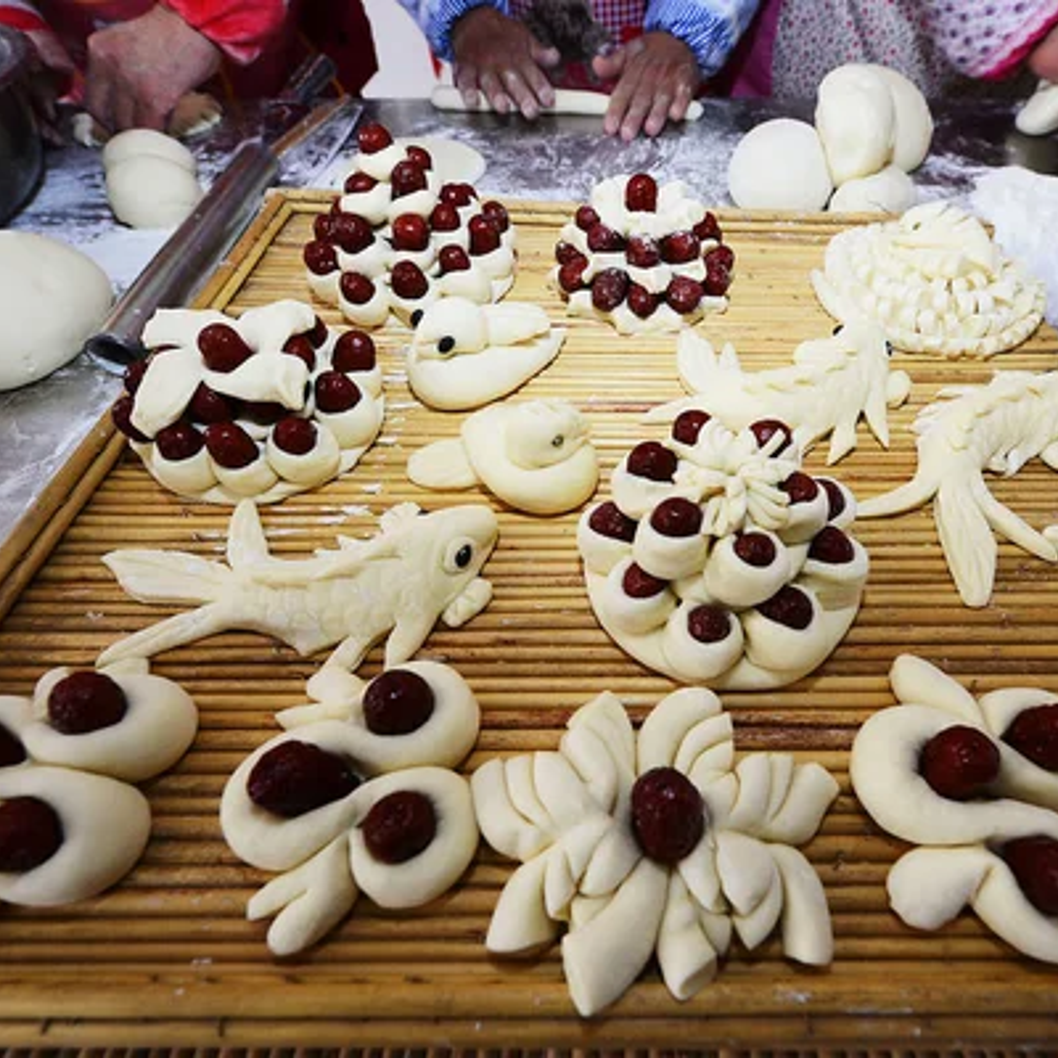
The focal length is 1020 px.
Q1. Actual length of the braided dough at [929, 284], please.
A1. The length of the braided dough at [929, 284] is about 13 centimeters.

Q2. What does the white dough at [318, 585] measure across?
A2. The white dough at [318, 585] is roughly 8 centimeters across.

